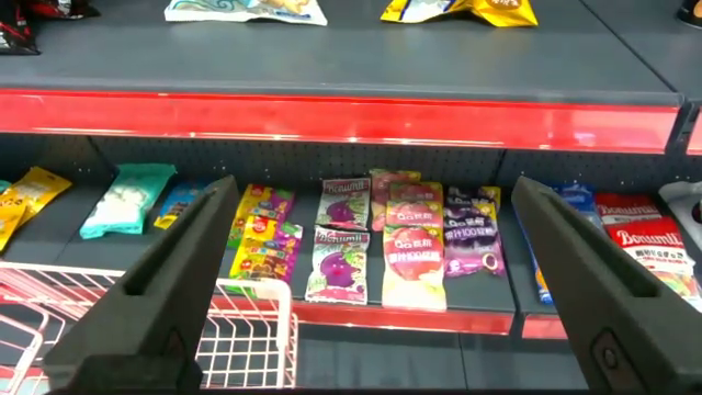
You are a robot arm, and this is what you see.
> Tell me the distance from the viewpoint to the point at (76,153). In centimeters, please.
83.2 centimeters
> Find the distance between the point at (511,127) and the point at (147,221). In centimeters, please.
74.7 centimeters
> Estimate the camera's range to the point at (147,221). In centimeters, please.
77.0 centimeters
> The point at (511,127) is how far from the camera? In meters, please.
0.309 meters
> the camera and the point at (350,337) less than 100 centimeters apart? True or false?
true
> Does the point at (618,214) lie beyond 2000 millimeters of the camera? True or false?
false
